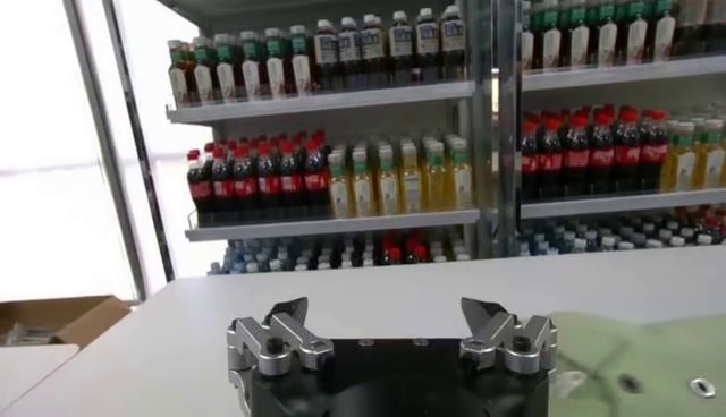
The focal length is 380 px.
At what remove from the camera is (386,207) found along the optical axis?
1.13m

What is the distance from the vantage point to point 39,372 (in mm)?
397

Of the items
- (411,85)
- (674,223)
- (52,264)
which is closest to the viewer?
(411,85)

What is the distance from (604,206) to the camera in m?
1.07

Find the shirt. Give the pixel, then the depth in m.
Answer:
[641, 359], 0.343 m

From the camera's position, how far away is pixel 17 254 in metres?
2.02

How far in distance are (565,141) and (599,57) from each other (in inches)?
9.48

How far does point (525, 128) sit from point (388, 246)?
539 millimetres

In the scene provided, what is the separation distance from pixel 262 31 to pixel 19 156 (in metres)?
1.50

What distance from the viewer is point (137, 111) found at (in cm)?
100.1

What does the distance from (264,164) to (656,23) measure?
1.15 meters

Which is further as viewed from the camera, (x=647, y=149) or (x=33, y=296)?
(x=33, y=296)

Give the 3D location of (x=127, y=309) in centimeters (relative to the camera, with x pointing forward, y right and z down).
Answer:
(195.4, -123.9, 50.2)

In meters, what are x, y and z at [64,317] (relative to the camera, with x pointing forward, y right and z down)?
(1.970, -1.589, 0.550)

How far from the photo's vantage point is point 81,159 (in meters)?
1.86

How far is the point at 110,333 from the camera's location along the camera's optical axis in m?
0.46

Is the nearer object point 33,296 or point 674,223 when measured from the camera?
point 674,223

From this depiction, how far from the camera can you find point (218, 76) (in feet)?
3.57
